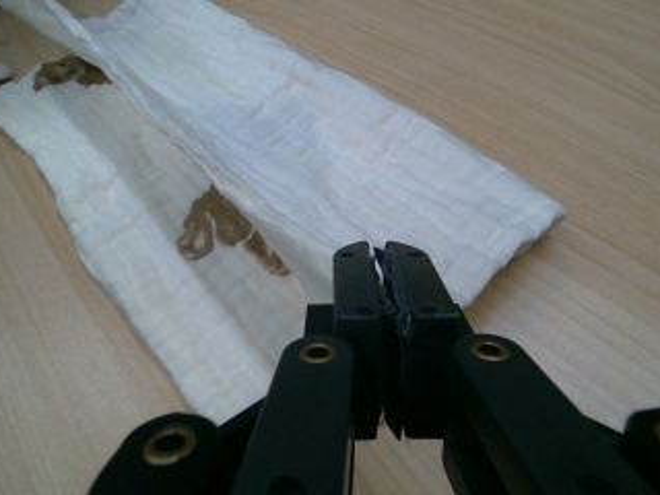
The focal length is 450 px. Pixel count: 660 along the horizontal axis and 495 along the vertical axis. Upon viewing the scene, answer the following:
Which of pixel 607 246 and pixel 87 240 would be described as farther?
pixel 87 240

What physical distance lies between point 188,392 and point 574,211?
0.540ft

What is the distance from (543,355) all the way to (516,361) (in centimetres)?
9.7

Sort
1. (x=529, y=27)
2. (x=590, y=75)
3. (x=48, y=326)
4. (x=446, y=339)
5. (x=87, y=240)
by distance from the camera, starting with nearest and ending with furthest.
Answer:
(x=446, y=339) < (x=48, y=326) < (x=87, y=240) < (x=590, y=75) < (x=529, y=27)

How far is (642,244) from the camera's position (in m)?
0.169

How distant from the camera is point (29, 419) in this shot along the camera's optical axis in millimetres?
159

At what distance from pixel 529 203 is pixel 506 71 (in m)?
0.099

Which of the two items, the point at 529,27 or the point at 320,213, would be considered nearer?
the point at 320,213

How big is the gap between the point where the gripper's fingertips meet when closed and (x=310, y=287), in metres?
0.061

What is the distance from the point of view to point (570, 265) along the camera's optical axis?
16.8 cm

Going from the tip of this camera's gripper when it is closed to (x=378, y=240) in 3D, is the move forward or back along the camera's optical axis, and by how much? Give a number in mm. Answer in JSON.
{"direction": "forward", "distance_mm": 69}

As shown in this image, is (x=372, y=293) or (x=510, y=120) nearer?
(x=372, y=293)

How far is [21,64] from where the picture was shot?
0.981ft

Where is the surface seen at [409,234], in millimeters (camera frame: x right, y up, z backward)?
(32, 5, -181)

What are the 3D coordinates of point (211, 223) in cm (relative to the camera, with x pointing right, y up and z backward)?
(-5.2, 1.0, -19.9)

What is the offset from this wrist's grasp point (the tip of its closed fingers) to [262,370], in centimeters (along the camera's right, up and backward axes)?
(-3.5, -3.7, -4.6)

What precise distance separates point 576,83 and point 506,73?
0.035 meters

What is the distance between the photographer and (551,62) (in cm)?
23.6

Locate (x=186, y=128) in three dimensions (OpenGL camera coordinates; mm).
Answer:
(-72, 60, -227)

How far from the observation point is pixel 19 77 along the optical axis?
0.953 feet

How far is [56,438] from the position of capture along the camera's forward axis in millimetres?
154

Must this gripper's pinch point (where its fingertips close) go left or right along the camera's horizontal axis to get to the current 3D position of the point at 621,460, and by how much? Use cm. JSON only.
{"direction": "right", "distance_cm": 2.0}

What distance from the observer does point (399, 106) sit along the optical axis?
0.712 feet

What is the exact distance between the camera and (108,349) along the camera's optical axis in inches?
6.71

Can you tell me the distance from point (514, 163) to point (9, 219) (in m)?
0.238

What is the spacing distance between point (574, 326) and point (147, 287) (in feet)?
0.535

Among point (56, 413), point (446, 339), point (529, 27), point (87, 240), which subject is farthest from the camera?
point (529, 27)
